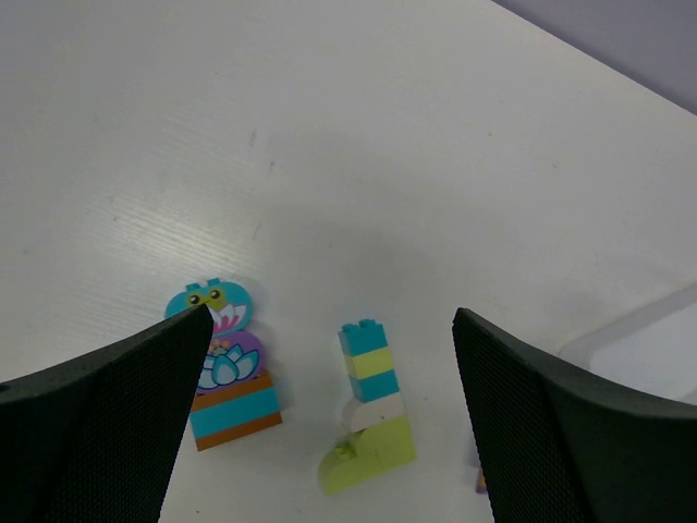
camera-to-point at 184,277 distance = 345 millimeters
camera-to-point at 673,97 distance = 509 millimeters
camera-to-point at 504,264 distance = 423 millimeters
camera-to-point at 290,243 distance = 370 millimeters
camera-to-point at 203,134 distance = 360 millimeters
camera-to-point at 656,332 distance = 461 millimeters
